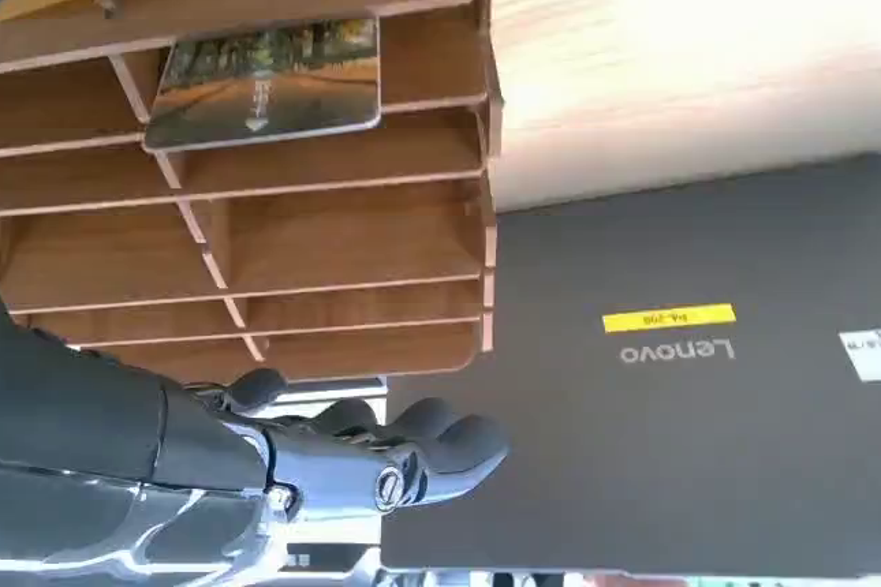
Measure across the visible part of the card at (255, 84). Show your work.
Physical size ≈ 5.4 cm
Endpoints: (155, 97), (380, 70)
Size in pixels = sqrt((380 - 155)^2 + (97 - 70)^2) = 227 px
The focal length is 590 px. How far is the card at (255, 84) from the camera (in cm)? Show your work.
Depth = focal length * physical size / size in pixels = 590 * 5.4 / 227 = 14.0 cm
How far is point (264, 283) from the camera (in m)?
0.226
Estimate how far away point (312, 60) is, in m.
0.140
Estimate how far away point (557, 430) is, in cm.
34.2
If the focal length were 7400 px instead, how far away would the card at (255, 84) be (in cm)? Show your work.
Depth = focal length * physical size / size in pixels = 7400 * 5.4 / 227 = 176.0 cm
